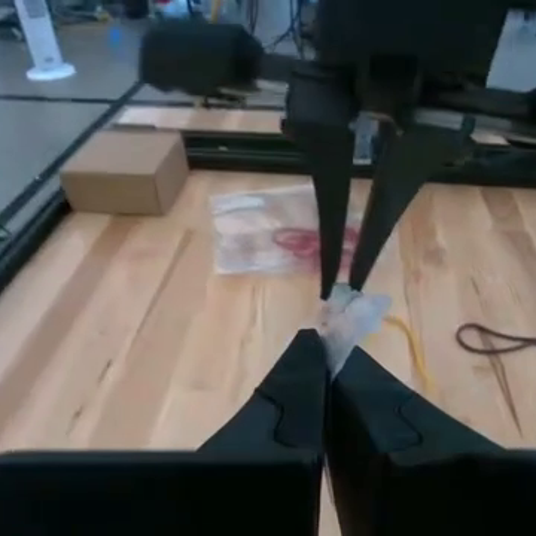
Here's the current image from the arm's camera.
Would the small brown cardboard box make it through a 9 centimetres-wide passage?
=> nope
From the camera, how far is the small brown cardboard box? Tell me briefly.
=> Roughly 50.3 centimetres.
